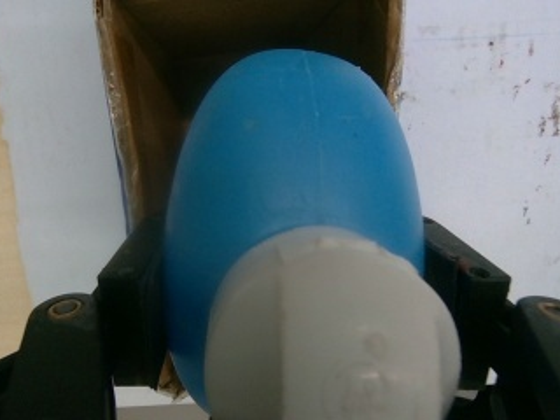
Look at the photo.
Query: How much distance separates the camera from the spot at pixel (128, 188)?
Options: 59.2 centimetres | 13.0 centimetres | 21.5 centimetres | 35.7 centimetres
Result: 13.0 centimetres
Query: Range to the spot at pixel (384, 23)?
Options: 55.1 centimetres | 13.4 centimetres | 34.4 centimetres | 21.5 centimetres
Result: 13.4 centimetres
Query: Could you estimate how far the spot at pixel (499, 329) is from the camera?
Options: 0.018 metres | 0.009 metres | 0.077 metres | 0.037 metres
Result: 0.077 metres
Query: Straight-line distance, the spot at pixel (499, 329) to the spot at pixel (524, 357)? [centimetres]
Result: 0.9 centimetres
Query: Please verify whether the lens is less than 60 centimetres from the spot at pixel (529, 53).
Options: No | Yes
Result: Yes
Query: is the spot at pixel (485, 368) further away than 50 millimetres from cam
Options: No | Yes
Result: Yes
